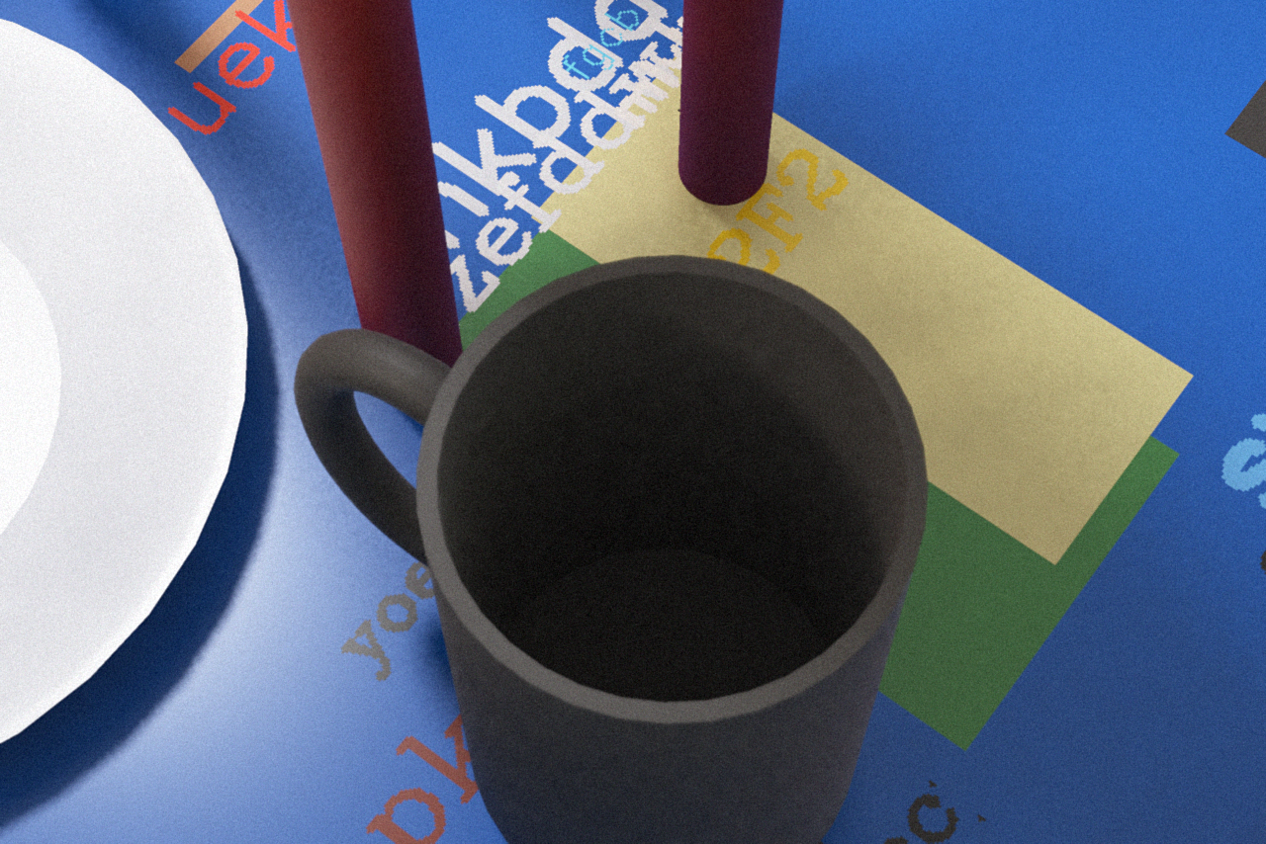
point <165, 136> distance from lens (cm) = 47.1
farther one between point <737, 362> and the mug @ <648, 544> = mug @ <648, 544>
depth order point <548, 177> vs point <737, 839> - farther = point <548, 177>
additional distance point <352, 319> beyond point <892, 590> (cm) = 14.7
range the mug @ <648, 544> to point <737, 839> (cm) = 8.1
depth of point <448, 116> (cm) = 49.3
